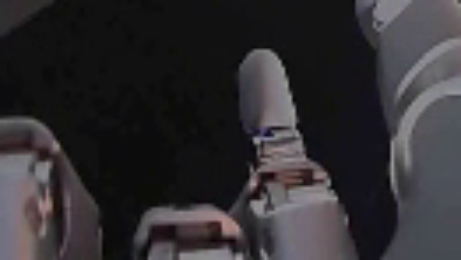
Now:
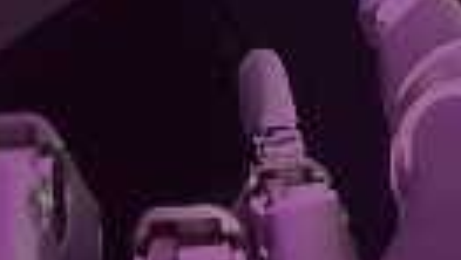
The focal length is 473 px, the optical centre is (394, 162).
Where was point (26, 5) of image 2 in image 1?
[11, 3]
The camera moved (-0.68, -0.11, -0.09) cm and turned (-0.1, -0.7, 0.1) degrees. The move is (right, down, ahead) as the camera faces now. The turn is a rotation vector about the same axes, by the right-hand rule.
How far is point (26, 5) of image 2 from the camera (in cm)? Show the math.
Match in image 1: (11, 3)
Lens distortion: too large to triangulate
Depth by eye: about 22.0 cm
